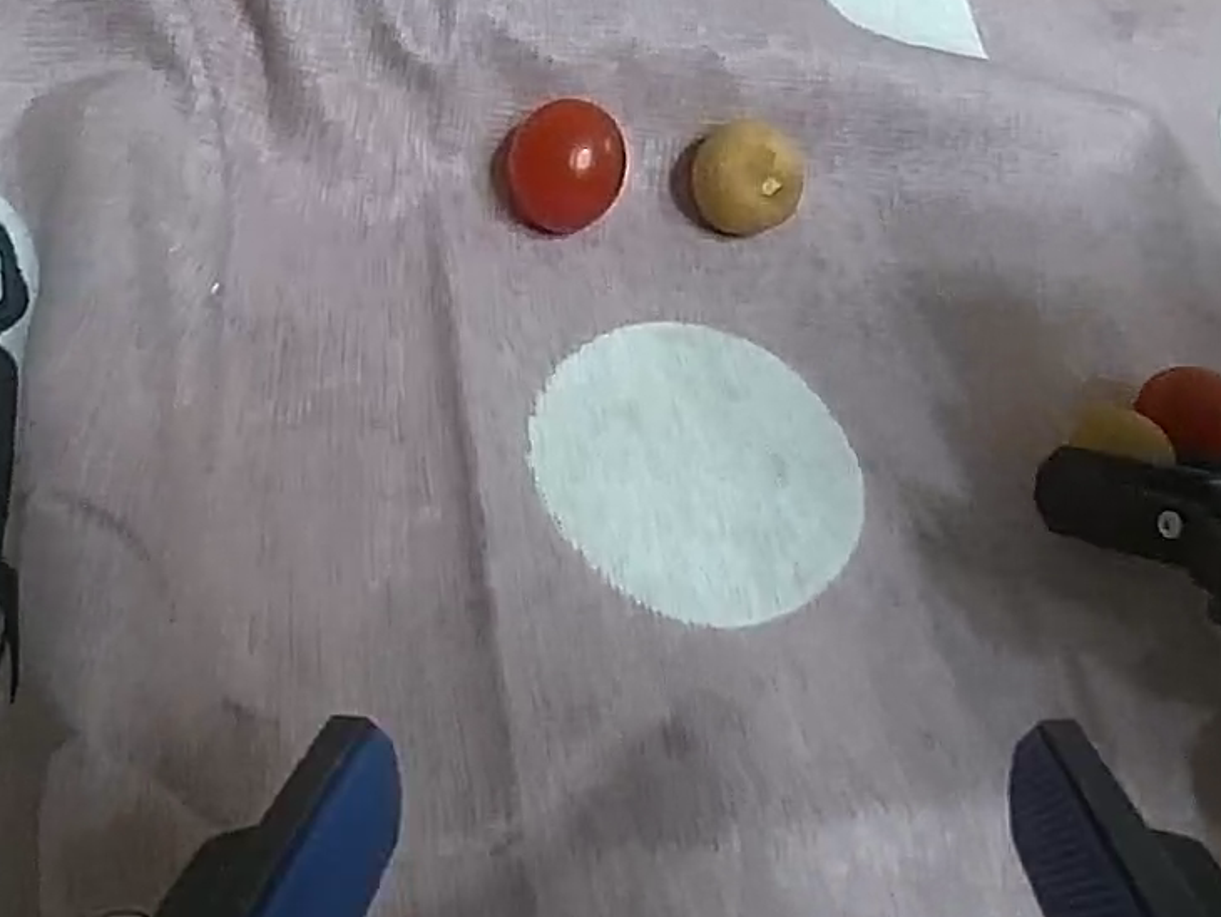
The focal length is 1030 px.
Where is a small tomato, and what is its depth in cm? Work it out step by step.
Location: (561, 168)
Edges: (497, 167), (628, 167)
Apparent size = 628 − 497 = 131 px
Real size ≈ 2.8 cm
Distance = focal length × real size / apparent size = 1030 × 2.8 / 131 = 22.0 cm
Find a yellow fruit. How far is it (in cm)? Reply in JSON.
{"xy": [1118, 432], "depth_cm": 21.8}
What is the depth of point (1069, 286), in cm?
26.5
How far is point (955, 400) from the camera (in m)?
0.235
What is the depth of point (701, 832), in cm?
16.0
